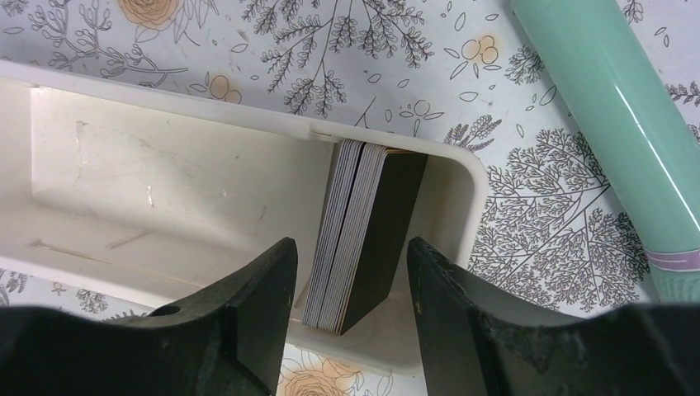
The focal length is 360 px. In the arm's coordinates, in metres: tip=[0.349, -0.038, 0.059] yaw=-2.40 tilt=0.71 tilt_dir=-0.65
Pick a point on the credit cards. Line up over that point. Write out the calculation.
Credit cards: at (363, 239)
Spot straight below the gripper: (351, 245)
Offset right in the image ≈ 0.006 m
Offset up in the image ≈ 0.004 m
Image right, in the arm's axes = (cos(yaw), sin(yaw)) = (cos(-2.40), sin(-2.40)) = (-0.737, -0.675)
Image up, in the arm's axes = (-sin(yaw), cos(yaw)) = (0.675, -0.737)
Move = offset right × image right + offset up × image up = 0.006 × (-0.737, -0.675) + 0.004 × (0.675, -0.737) = (-0.002, -0.007) m
Goal = tip + move = (0.349, -0.038) + (-0.002, -0.007) = (0.347, -0.045) m
Length of the move = √((-0.002)² + (-0.007)²) = 0.007 m
Lined up to begin with (within 0.02 m)? 0.007 < 0.02, so yes
